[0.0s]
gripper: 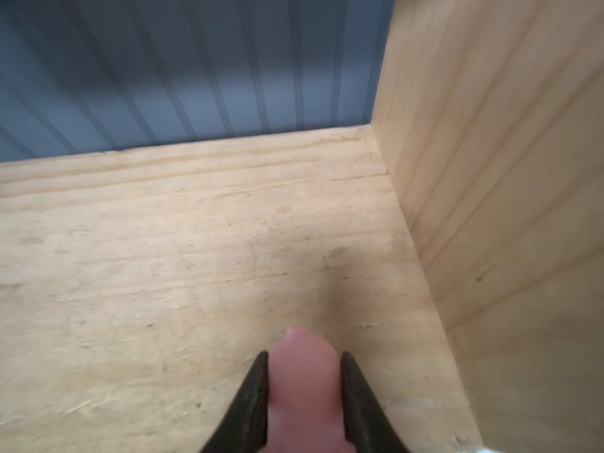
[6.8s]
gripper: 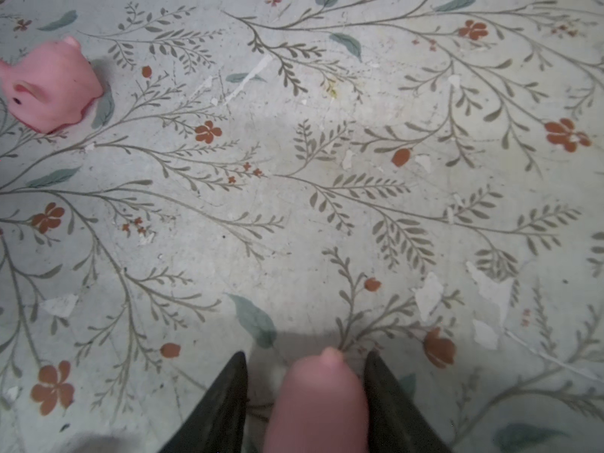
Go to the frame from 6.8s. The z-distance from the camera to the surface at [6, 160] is 143 mm.
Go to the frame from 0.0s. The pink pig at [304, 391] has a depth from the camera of 78 mm.
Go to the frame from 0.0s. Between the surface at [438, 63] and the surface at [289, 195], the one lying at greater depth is the surface at [289, 195].
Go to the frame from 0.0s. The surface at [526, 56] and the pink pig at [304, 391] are 111 mm apart.
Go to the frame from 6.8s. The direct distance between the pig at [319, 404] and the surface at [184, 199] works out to 102 mm.
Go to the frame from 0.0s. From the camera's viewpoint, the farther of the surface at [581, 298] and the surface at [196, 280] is the surface at [196, 280].
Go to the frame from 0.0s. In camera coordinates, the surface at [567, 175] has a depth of 63 mm.
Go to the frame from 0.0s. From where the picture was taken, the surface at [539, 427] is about 80 mm away.
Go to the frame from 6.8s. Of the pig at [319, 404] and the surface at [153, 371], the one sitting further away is the surface at [153, 371].
